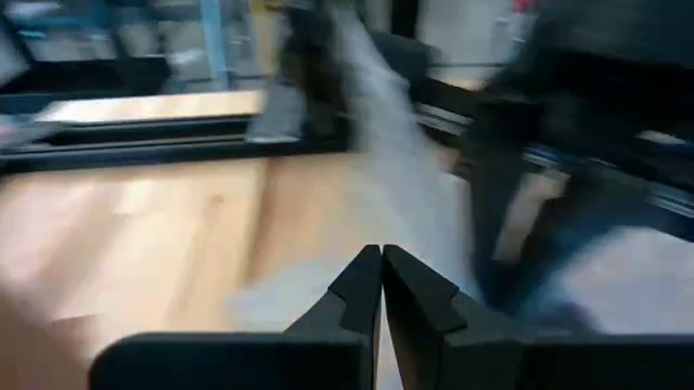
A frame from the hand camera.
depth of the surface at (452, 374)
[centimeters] About 5.4cm
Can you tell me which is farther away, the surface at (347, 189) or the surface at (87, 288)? The surface at (347, 189)
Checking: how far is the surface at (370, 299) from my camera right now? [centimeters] About 6.9cm
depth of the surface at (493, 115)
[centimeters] About 13.9cm
